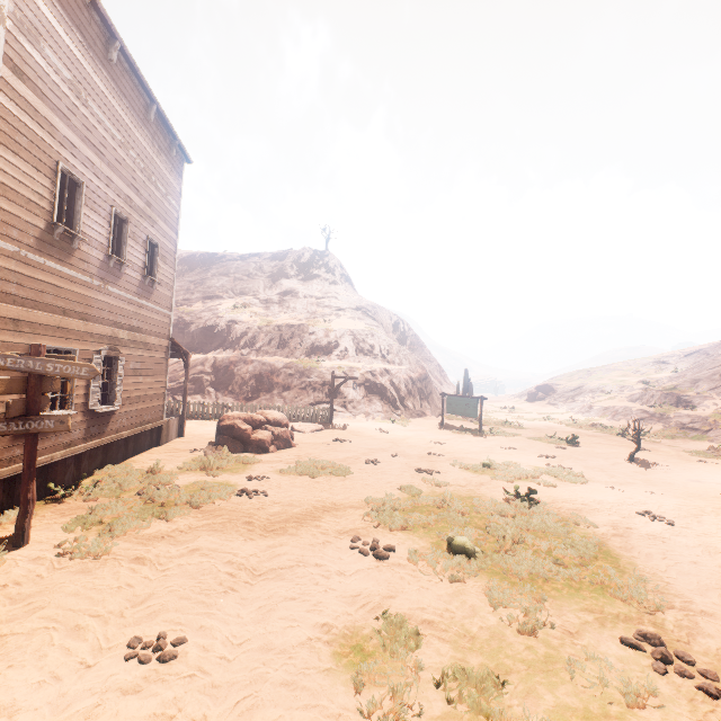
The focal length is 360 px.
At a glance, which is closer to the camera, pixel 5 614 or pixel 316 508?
pixel 5 614

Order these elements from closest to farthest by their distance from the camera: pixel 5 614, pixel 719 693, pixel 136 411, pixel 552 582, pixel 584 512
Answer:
pixel 719 693 → pixel 5 614 → pixel 552 582 → pixel 584 512 → pixel 136 411

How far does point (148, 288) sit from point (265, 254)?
45.4m

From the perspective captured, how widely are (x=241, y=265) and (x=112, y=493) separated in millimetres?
46054

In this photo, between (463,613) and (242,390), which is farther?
(242,390)

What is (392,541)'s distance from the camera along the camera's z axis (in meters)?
6.89

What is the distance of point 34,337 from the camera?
712 centimetres

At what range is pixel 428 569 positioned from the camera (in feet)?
19.7

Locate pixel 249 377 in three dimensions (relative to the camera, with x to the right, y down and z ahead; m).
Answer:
(-7.32, 1.15, 23.77)

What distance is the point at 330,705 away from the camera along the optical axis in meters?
3.43

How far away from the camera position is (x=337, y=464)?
1179cm

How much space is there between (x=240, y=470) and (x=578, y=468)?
12236 millimetres

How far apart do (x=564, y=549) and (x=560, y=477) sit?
5.63 metres

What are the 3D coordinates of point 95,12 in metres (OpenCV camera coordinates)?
(-6.11, -8.00, 8.30)

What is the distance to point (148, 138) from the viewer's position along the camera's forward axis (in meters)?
11.1

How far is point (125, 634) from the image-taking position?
13.6 feet

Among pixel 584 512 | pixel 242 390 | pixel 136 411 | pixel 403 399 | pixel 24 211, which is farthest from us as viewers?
pixel 403 399

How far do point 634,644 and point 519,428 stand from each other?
21.5m

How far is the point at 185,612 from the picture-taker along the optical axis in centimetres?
464

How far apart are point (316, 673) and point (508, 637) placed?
2438mm

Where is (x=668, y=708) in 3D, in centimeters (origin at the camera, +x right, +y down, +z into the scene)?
(308, 348, 361)

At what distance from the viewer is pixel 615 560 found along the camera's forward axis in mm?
6684

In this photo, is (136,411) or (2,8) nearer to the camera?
(2,8)
